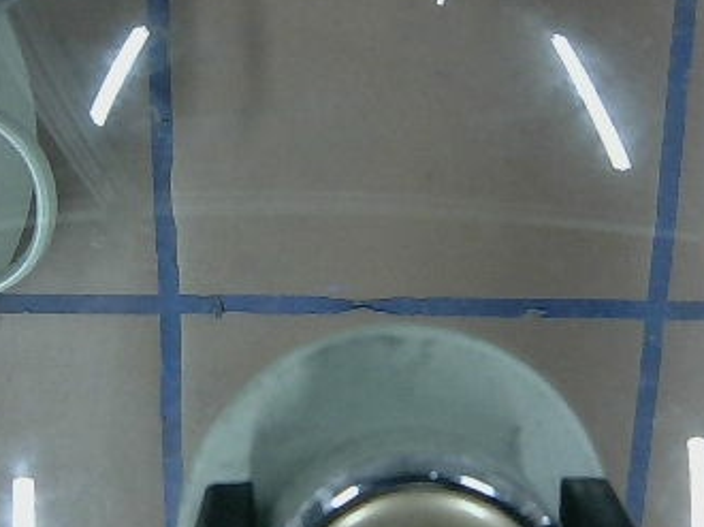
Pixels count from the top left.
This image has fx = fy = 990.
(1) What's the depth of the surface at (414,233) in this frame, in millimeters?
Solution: 470mm.
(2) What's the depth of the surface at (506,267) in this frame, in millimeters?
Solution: 477mm.
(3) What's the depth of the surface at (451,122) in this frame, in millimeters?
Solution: 452mm.
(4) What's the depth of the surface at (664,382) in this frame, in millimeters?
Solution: 499mm.
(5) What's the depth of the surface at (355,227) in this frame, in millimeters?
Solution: 469mm.
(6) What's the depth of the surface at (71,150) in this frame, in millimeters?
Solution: 454mm.
